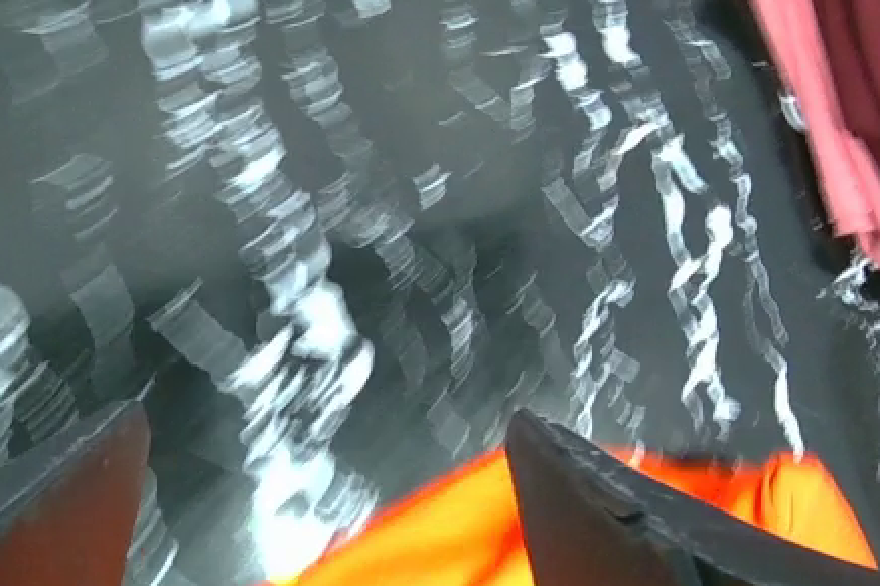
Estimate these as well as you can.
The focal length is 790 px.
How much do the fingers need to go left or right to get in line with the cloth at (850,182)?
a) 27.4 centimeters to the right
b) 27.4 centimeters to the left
a
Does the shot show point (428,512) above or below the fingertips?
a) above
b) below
b
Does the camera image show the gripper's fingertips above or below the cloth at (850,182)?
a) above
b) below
b
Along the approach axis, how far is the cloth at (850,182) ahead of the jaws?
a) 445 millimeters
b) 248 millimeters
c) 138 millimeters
b
